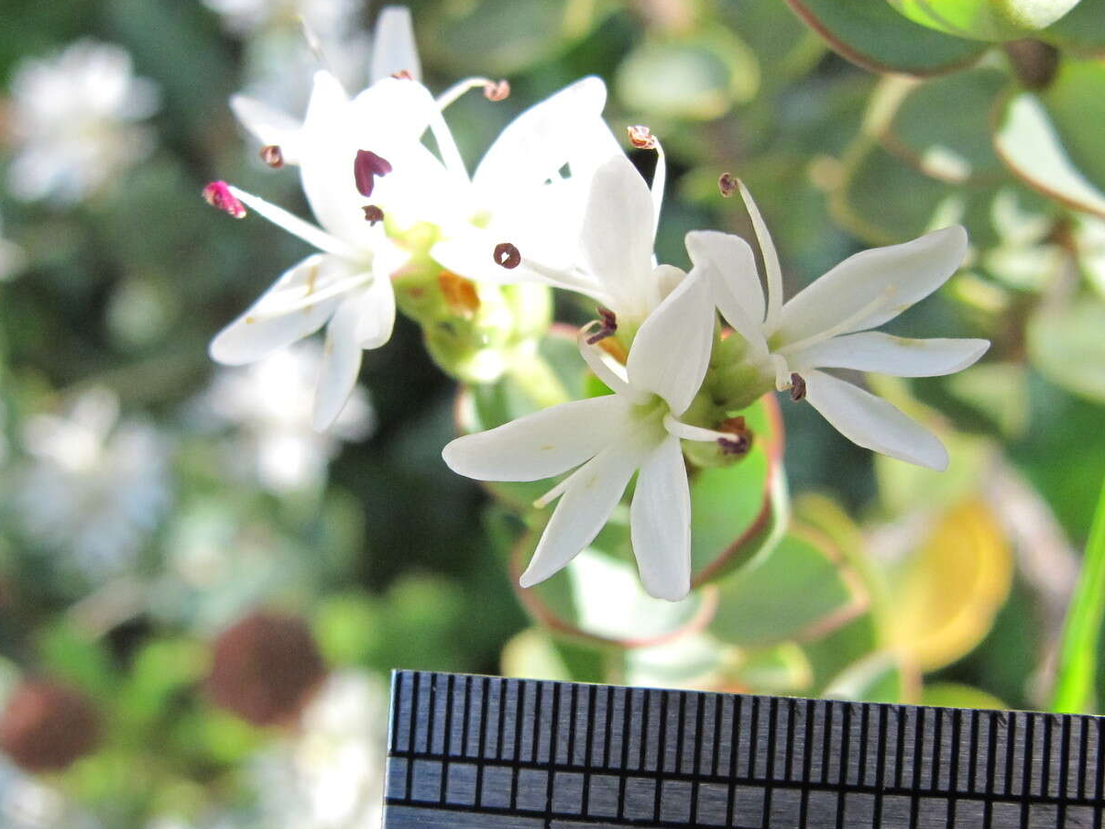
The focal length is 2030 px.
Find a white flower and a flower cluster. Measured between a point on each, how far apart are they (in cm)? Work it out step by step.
White flower: pixel (340, 236), depth: about 6.1 cm
Flower cluster: pixel (587, 256), depth: about 5.6 cm
Gap in the image plane: about 0.7 cm
Depth gap = 6.1 - 5.6 = 0.5 cm
Straight-line distance = sqrt(gap in the image plane^2 + depth gap^2) = sqrt(0.7^2 + 0.5^2) = 0.9 cm
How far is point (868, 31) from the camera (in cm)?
6.2
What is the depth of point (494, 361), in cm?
6.3
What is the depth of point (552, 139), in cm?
5.7
